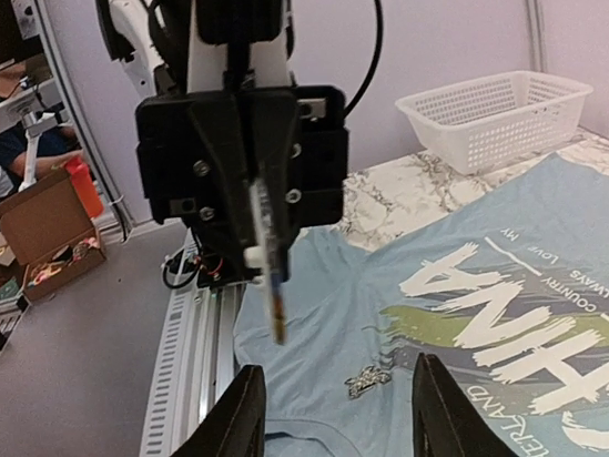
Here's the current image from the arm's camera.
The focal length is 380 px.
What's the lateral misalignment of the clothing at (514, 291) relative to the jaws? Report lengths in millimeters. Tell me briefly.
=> Estimate: 208 mm right.
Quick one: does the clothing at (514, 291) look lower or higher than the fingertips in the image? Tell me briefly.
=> In the image, the clothing at (514, 291) appears higher than the fingertips.
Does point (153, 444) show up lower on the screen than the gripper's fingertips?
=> Yes.
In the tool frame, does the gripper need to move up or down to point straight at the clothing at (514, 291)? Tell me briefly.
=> Move down.
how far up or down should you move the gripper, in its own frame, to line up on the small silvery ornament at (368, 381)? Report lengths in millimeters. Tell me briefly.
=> You'd move 220 mm down.
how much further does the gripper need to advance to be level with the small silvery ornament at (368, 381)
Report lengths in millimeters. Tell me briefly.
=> 155 mm more.
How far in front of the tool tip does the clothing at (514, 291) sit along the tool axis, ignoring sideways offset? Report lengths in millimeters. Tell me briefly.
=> Close to 229 mm.
